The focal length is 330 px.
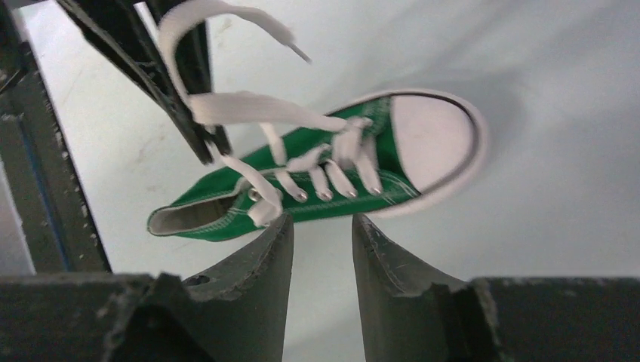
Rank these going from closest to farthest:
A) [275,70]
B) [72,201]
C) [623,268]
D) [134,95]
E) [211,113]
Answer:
[211,113] < [623,268] < [275,70] < [134,95] < [72,201]

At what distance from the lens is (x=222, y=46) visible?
1.063ft

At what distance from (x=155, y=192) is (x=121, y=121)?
3.84 inches

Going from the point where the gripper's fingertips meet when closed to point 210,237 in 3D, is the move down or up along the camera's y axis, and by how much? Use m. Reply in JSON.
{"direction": "down", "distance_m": 0.028}

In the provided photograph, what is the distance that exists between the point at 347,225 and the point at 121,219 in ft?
0.90

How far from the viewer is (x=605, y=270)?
0.22 meters

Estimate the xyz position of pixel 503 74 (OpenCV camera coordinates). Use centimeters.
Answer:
(13.2, -7.9, 23.7)

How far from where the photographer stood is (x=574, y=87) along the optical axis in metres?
0.22

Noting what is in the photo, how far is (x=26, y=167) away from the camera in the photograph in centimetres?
43.0

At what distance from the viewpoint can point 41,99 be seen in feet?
1.39

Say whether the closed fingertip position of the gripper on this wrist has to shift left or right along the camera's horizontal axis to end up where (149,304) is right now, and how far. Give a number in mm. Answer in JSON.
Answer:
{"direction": "left", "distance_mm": 20}

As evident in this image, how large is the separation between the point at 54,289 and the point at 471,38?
0.28m

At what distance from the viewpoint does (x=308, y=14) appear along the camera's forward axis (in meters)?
0.29

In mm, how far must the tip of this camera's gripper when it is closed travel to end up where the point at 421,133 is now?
107

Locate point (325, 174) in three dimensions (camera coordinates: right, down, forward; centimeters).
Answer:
(0.2, -0.5, 22.6)

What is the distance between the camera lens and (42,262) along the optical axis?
1.372 feet

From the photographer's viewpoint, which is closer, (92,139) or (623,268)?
(623,268)

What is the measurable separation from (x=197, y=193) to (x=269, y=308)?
7.80 inches

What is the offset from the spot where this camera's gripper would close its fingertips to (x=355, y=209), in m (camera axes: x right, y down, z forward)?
(0.024, 0.002, 0.089)

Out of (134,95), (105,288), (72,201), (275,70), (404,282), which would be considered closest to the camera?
(105,288)

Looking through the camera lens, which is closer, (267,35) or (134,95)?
(267,35)

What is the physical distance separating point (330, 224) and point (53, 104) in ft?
1.32

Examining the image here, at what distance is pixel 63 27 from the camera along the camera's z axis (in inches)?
16.17

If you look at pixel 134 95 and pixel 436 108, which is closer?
pixel 436 108

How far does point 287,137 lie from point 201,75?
144 millimetres

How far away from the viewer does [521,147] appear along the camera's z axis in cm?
23.3

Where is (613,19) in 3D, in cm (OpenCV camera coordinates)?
(19.3, -10.8, 21.4)
